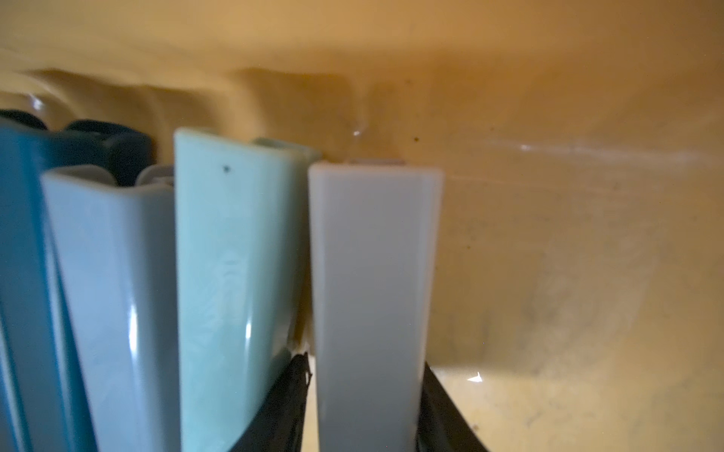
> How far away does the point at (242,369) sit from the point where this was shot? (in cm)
About 6.5 centimetres
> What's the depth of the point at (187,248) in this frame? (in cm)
About 6.0 centimetres
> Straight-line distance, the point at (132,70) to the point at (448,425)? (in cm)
About 13.9 centimetres
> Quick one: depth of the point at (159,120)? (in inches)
About 3.5 inches
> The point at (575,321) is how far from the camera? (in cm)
About 8.2 centimetres
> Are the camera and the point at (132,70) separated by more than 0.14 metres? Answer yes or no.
No
